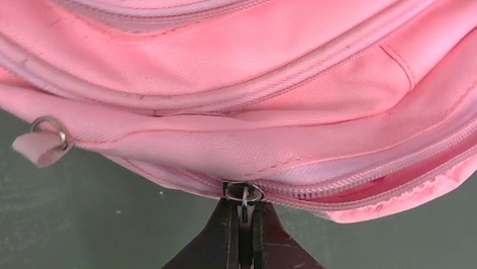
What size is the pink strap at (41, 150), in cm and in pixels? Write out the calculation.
Actual size ≈ 1.1 cm
Opposite edges: (29, 132), (51, 163)
Size in the image = √((51 − 29)² + (163 − 132)²) = 38 px
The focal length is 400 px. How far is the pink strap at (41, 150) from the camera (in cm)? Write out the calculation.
Depth = focal length × actual size / size in the image = 400 × 1.1 / 38 = 11.6 cm
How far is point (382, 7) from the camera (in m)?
0.14
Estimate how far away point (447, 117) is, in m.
0.14
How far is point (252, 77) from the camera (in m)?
0.13
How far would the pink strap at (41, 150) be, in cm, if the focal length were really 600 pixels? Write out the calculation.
Depth = focal length × actual size / size in the image = 600 × 1.1 / 38 = 17.4 cm
